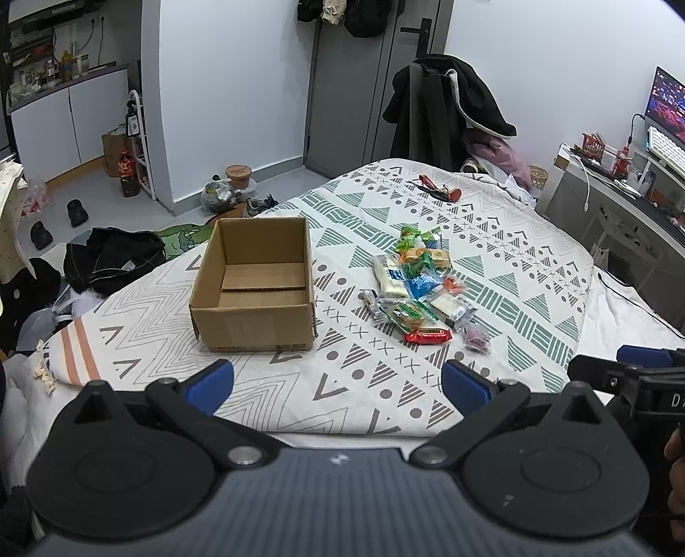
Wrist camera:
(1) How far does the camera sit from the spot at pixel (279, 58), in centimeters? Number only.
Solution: 137.6
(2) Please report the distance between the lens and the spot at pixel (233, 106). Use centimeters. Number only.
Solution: 136.9
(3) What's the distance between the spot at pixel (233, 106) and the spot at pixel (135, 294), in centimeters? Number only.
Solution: 130.1
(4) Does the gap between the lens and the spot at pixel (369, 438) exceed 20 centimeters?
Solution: yep
